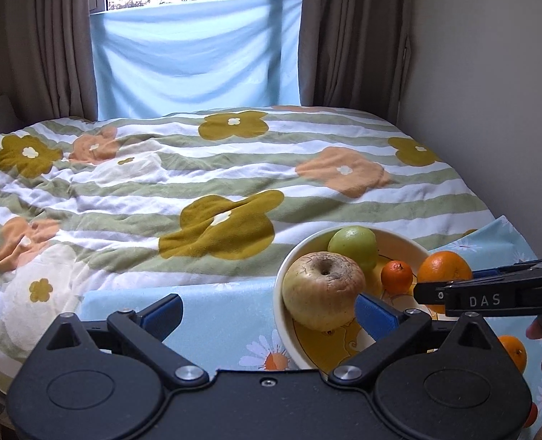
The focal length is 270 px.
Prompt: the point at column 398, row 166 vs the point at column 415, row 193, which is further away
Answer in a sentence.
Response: The point at column 398, row 166 lies farther out.

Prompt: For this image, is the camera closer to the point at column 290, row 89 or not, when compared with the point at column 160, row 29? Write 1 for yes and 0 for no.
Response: 0

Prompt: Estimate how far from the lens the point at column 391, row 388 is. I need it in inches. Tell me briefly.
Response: Estimated at 2.0 inches.

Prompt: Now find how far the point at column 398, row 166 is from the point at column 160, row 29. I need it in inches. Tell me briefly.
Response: 51.0 inches

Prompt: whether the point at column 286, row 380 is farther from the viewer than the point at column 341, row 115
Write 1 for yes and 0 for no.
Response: 0

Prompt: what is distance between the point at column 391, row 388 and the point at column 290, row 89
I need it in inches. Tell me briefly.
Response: Around 62.2 inches, point to point.

